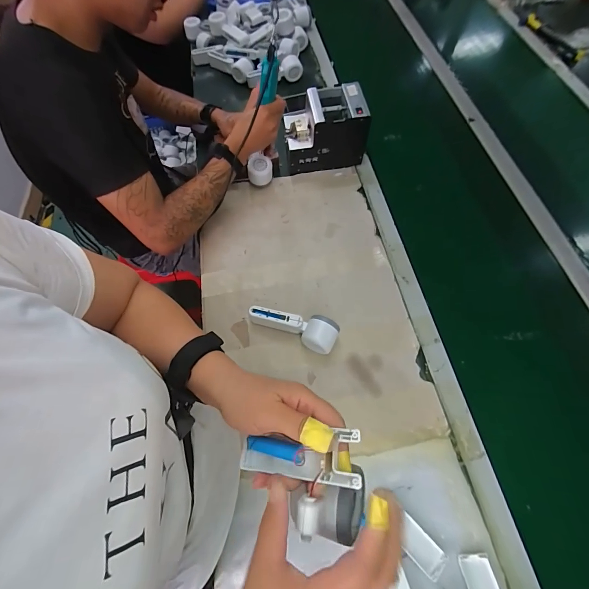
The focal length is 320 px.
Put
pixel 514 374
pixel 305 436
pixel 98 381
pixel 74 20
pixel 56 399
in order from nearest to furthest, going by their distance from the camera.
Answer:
pixel 56 399
pixel 98 381
pixel 305 436
pixel 74 20
pixel 514 374

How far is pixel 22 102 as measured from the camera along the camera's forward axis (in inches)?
19.61

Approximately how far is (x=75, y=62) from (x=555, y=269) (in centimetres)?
93.4

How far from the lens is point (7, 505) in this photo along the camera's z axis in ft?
0.532

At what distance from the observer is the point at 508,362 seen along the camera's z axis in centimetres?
62.4

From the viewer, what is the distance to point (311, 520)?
0.262 meters

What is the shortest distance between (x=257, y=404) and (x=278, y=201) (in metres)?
0.574

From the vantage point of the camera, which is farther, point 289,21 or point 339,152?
point 289,21

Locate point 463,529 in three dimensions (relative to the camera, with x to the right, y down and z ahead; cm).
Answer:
(24.0, 33.5, 51.3)

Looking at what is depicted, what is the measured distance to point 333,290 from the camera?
0.671 m

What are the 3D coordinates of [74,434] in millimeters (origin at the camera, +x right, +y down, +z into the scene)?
(-136, 85, 195)

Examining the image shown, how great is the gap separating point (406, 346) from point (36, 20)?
2.710ft

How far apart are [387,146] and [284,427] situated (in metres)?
0.767

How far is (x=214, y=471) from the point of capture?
400 millimetres

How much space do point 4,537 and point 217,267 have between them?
0.547 m

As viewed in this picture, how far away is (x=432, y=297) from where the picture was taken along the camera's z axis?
2.235ft

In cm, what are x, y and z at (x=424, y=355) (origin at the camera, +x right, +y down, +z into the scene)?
(23.5, 10.8, 61.7)

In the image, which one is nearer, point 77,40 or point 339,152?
point 77,40

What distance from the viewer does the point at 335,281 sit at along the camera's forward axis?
0.675 m

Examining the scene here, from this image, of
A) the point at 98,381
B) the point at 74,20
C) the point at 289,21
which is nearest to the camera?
the point at 98,381

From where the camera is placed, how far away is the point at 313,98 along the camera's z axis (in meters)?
0.690

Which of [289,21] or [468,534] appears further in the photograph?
[289,21]

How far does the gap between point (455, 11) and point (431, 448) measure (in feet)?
4.722
